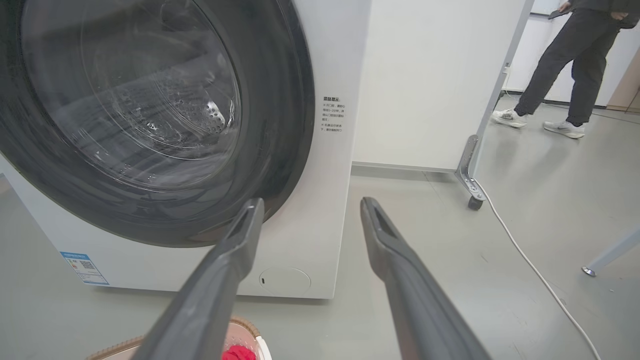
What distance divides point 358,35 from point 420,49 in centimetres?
67.5

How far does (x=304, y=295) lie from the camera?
60.1cm

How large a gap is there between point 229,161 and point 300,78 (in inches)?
6.75

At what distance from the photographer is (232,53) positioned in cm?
30.3

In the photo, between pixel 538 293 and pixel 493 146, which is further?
pixel 493 146

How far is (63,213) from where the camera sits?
0.450 m

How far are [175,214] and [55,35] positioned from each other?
0.297 metres

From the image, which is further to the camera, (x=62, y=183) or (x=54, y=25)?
(x=62, y=183)

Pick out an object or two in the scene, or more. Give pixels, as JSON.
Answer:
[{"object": "person", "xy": [587, 70]}]

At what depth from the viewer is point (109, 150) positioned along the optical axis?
405mm

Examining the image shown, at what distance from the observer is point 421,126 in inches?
38.28

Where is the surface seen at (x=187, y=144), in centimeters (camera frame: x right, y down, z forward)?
(-22.7, -9.4, 41.8)

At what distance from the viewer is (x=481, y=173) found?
1.227 metres

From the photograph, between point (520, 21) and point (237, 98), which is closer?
point (237, 98)

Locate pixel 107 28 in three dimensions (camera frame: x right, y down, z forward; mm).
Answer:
(-290, -233, 317)

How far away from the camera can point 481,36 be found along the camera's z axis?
0.782m

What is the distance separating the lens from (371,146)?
1.045 m

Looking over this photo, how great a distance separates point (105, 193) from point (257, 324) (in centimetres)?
41.4
